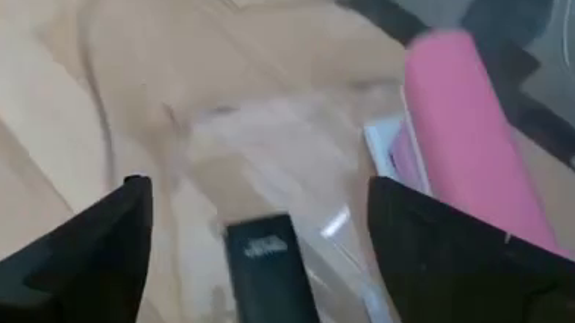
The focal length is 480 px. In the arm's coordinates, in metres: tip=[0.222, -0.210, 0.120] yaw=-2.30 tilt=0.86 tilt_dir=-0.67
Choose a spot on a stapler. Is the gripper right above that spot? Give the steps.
Stapler: at (269, 282)
Spot straight below the gripper: (264, 278)
Offset right in the image: about 0.001 m
Offset up in the image: about -0.001 m
Image right, in the arm's axes = (cos(yaw), sin(yaw)) = (cos(-2.30), sin(-2.30)) = (-0.666, -0.746)
Image up, in the arm's axes = (-sin(yaw), cos(yaw)) = (0.746, -0.666)
Move = offset right * image right + offset up * image up = 0.001 * (-0.666, -0.746) + (-0.001) * (0.746, -0.666) = (-0.001, 0.000) m
Target = tip + move = (0.222, -0.210) + (-0.001, 0.000) = (0.221, -0.210) m
Length of the move = sqrt((-0.001)^2 + 0.000^2) = 0.001 m
Lined up (within 0.02 m)? 0.001 < 0.02, so yes
